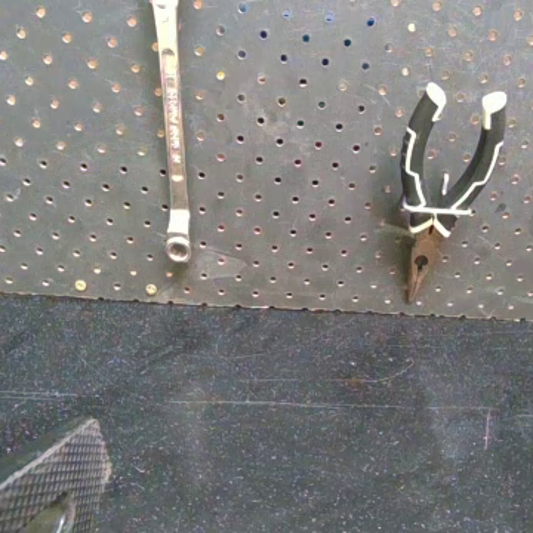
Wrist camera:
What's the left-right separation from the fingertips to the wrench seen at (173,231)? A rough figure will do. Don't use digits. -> twelve centimetres left
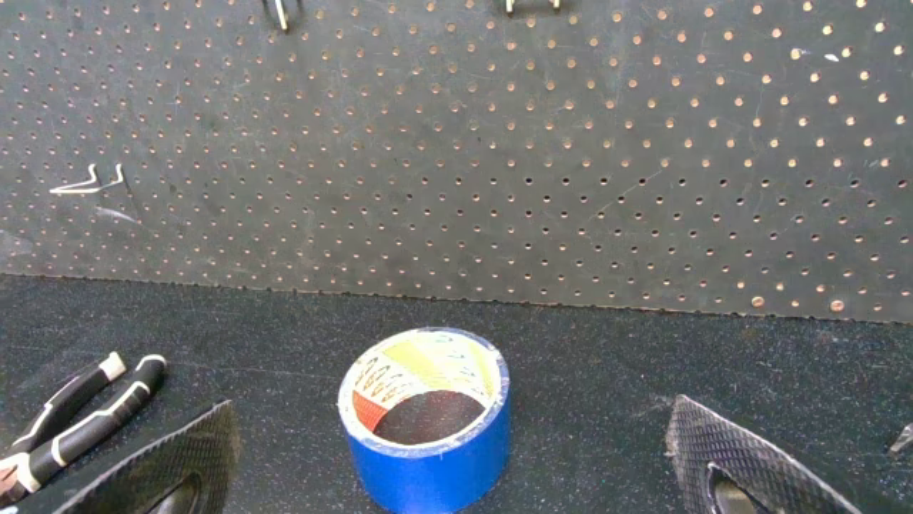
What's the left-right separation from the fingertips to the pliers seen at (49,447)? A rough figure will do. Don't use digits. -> twenty-four centimetres left
